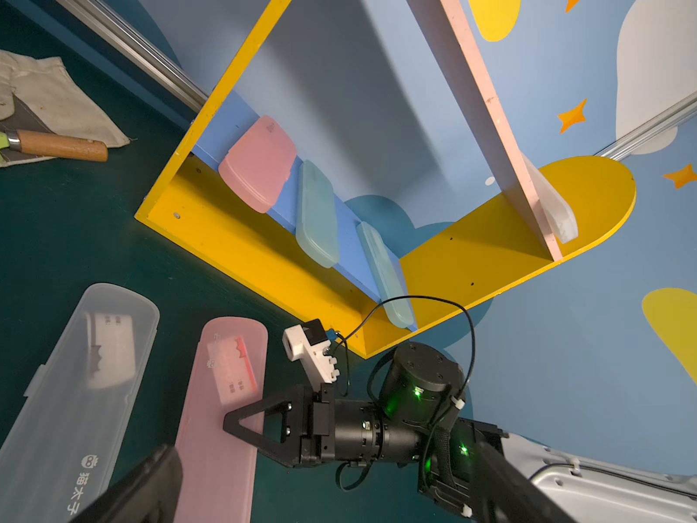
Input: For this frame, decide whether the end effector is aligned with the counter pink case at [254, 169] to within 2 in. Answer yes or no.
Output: no
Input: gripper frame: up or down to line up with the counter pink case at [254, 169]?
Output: up
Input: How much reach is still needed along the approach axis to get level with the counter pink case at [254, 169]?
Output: 31.2 cm
